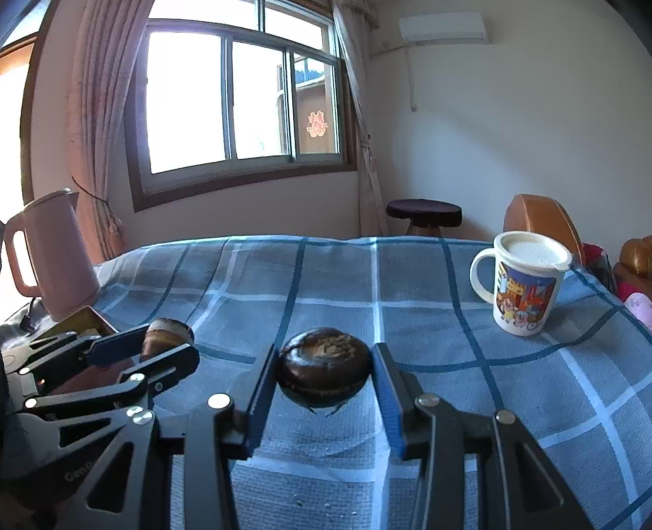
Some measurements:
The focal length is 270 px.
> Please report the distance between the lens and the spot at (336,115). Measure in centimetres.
~209.2 cm
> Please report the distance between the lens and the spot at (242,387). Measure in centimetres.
~8.2 cm
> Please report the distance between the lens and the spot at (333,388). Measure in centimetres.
~9.7 cm
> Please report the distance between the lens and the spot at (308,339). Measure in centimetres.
~11.7 cm
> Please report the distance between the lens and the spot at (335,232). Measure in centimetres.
~226.8 cm
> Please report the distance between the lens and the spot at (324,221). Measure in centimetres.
~213.3 cm
